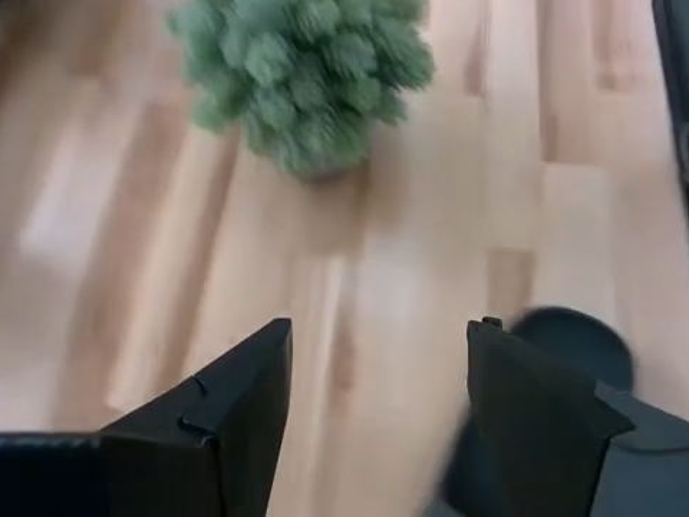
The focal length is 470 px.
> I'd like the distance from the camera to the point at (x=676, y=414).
28 cm
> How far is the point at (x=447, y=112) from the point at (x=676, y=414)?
25 cm
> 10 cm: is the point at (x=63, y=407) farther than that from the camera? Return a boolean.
True
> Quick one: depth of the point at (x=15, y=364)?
30 cm
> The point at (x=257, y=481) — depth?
8 cm
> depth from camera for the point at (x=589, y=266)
31 cm
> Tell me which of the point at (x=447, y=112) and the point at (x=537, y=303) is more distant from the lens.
The point at (x=447, y=112)
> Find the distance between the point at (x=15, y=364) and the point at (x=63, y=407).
5 cm
